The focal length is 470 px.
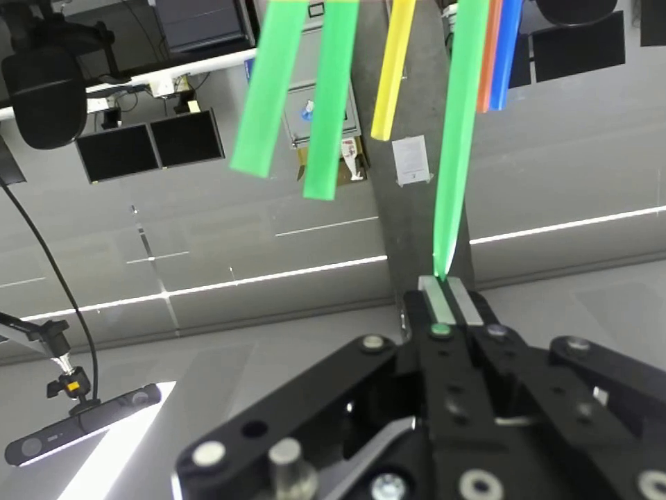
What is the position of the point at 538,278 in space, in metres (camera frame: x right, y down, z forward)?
(1.668, 0.234, 3.795)

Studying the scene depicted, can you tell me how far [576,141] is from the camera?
3.389 metres

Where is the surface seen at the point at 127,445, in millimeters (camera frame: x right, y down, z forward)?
(-1092, 1044, 2574)

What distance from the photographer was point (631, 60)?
10.362 feet

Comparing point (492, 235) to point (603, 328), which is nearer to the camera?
point (603, 328)

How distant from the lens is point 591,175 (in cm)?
346.3

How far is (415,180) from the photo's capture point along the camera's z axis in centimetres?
312.8

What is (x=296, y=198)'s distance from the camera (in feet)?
12.259

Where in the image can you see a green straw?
[459,145]

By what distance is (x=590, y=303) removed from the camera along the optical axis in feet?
8.583

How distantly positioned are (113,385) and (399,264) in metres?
2.297

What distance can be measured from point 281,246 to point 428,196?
133.8 centimetres

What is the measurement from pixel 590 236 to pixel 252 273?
2717 millimetres

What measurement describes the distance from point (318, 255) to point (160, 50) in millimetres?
1899

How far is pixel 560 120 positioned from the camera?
335.1 cm

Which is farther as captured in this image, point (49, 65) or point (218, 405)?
point (218, 405)

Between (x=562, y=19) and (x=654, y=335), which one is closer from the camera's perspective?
(x=654, y=335)

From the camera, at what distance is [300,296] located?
4053 millimetres
